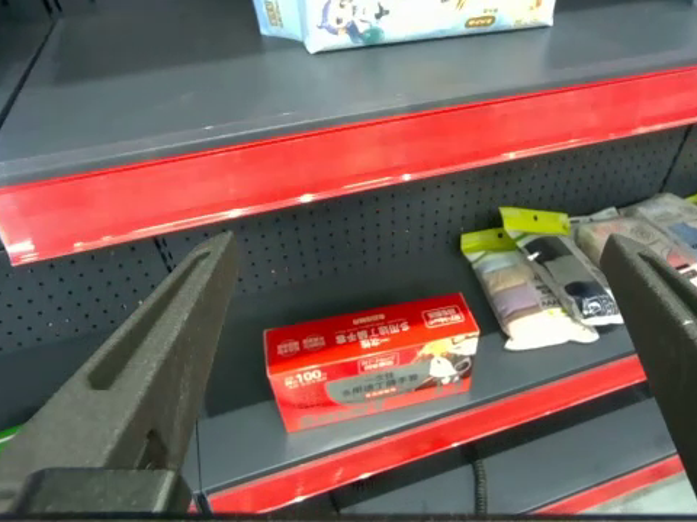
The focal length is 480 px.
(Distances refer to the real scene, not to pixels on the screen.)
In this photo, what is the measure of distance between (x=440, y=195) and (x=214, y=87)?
45.4cm

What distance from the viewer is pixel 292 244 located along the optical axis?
2.294 ft

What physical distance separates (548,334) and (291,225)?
1.269 feet

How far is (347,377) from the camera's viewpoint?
0.51 metres

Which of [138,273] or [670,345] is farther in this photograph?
[138,273]

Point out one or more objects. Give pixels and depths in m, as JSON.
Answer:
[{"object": "red box", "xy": [371, 360], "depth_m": 0.501}]

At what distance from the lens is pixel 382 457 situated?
0.55m

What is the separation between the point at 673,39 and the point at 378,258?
49.3cm

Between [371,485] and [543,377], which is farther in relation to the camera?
[371,485]

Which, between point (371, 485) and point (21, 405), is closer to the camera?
point (21, 405)

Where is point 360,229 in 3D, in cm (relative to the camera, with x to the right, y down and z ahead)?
(1.8, -4.6, 71.6)

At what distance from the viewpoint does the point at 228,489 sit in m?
0.52

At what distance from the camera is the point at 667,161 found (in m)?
0.79

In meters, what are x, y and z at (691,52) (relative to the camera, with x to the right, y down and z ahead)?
(0.246, -0.150, 0.319)

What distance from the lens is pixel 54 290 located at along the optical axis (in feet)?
2.11

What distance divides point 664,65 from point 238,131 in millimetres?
291

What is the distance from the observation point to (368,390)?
531 millimetres

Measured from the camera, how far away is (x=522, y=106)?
0.29 m
